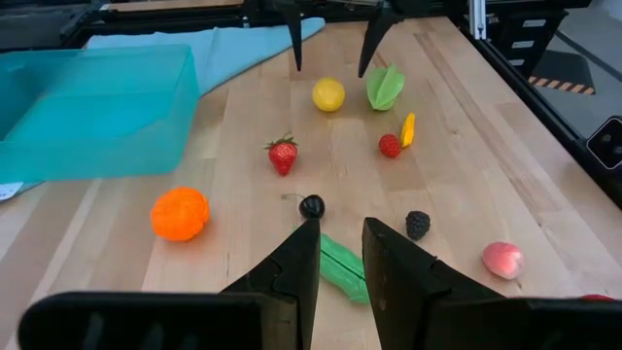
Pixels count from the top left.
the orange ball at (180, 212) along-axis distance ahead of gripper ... 15.4 centimeters.
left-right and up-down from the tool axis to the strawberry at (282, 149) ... Left 4.5 centimeters, down 3.2 centimeters.
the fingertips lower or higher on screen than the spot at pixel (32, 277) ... Higher.
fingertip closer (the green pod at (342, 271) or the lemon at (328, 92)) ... The green pod.
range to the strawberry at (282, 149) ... 34.2 centimeters.
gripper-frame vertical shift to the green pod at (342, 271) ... Down 9.9 centimeters.
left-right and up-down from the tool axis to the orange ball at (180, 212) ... Left 12.9 centimeters, down 6.8 centimeters.
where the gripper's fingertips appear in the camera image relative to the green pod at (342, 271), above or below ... Above.
